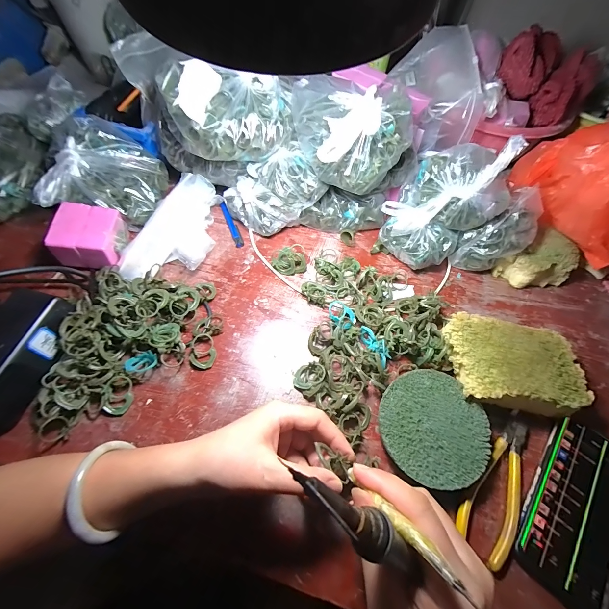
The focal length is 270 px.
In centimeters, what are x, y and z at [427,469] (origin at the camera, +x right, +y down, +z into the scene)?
(11.7, 15.7, 26.2)

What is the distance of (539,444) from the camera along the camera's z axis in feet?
0.986

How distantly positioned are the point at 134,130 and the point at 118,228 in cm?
15.6

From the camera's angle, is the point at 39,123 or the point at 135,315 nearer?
the point at 135,315

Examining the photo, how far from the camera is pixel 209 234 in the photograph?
41.2cm

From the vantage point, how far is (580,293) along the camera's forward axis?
0.402 m

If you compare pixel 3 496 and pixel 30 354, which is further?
pixel 30 354

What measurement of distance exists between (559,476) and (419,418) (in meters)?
0.152

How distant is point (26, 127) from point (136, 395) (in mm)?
431

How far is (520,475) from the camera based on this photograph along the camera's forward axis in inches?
11.06

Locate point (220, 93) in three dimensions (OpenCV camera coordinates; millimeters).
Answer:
(-101, -253, 331)

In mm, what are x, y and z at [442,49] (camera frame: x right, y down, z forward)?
(223, -413, 444)

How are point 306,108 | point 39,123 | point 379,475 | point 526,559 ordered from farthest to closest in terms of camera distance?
point 39,123
point 306,108
point 526,559
point 379,475

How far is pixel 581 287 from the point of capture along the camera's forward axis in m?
0.410

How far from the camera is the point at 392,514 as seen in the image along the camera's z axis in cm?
17.2

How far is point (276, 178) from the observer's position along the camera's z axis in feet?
1.221

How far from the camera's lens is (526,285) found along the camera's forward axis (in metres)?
0.392

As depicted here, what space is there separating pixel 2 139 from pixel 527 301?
0.772 meters

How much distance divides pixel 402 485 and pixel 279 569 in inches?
6.00

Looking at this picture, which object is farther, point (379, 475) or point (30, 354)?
point (30, 354)

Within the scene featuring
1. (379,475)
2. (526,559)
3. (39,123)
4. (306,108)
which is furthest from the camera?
(39,123)

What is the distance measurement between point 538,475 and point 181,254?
475 mm

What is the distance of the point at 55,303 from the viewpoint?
28.9 cm
